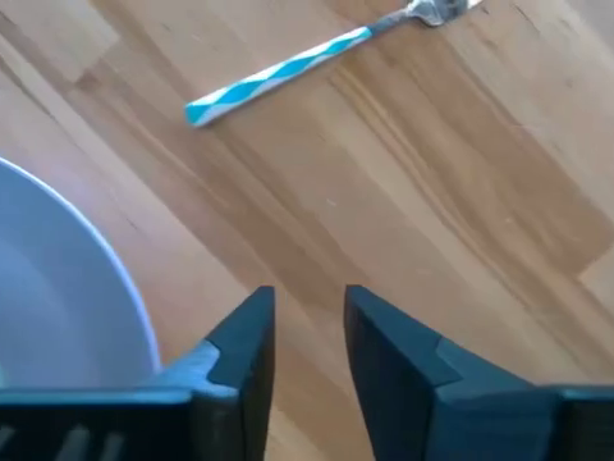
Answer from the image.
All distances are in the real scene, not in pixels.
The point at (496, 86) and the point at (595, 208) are 86 millimetres apart.
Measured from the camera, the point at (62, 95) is 214 millimetres away.
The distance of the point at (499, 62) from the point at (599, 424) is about 236 millimetres.
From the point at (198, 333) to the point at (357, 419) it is 101 millimetres.
